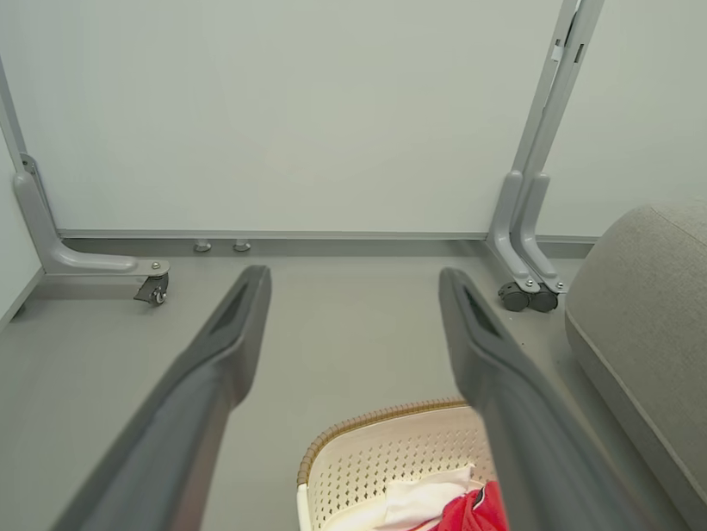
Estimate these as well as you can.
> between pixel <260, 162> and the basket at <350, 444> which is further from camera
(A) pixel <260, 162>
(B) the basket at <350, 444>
A
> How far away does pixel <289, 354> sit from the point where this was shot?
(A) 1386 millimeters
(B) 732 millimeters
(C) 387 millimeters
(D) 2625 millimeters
B
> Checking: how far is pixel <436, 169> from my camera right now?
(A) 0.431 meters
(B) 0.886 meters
B
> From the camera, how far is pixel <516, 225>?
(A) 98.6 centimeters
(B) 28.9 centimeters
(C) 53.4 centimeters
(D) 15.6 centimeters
A
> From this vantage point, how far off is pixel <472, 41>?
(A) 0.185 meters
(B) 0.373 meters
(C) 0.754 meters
C
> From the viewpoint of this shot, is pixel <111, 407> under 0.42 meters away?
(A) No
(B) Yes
A
